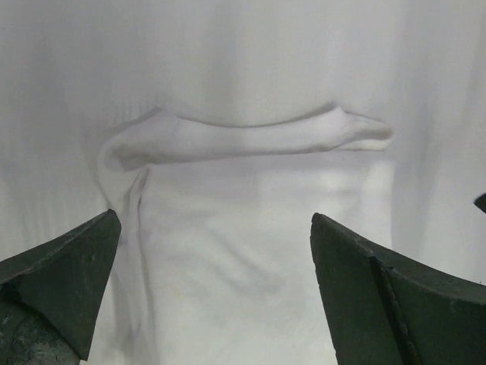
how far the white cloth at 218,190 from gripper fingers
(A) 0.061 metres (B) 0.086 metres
(B) 0.086 metres
